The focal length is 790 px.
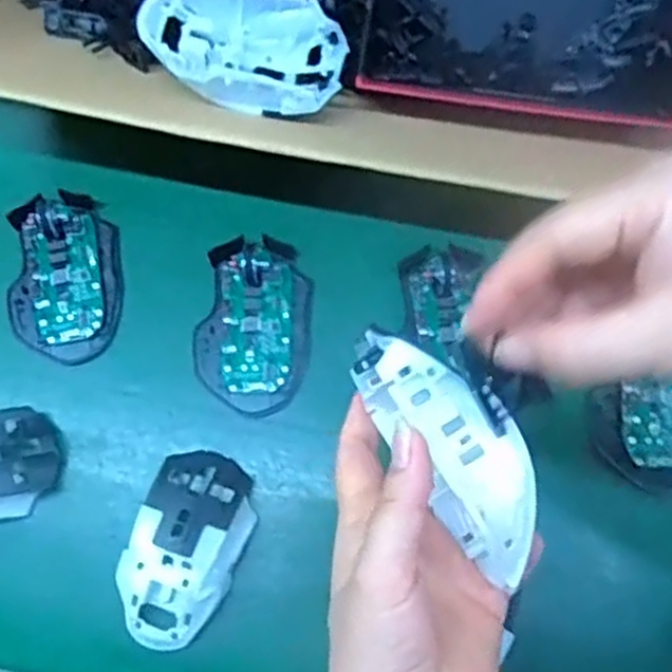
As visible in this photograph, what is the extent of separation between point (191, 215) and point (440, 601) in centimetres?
32.8

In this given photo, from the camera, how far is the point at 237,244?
0.527m

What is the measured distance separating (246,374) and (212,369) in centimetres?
2.3

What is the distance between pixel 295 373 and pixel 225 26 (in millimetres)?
215

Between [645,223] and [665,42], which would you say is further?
[665,42]

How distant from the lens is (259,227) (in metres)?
0.537

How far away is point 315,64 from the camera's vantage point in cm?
45.6

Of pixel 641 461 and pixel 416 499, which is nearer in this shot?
pixel 416 499

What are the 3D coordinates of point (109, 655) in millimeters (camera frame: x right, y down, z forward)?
(-139, 196, 482)

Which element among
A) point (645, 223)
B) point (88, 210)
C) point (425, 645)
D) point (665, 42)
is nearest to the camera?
point (645, 223)

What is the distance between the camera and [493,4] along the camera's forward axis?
50.5 centimetres

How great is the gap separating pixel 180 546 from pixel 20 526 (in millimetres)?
116

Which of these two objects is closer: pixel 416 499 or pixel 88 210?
pixel 416 499

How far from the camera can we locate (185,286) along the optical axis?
52.7cm

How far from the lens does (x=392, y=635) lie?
0.273m

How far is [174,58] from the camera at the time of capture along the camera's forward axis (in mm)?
437

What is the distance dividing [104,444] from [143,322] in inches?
3.28

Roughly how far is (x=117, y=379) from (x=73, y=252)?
93 mm

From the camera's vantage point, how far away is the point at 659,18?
0.472 m

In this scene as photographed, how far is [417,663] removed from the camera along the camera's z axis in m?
0.275

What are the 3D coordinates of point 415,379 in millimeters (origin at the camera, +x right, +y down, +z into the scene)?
(30, 17, 299)

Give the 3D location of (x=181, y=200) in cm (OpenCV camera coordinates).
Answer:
(-10.8, -9.4, 54.5)

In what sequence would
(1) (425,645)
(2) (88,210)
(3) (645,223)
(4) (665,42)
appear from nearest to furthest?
1. (3) (645,223)
2. (1) (425,645)
3. (4) (665,42)
4. (2) (88,210)
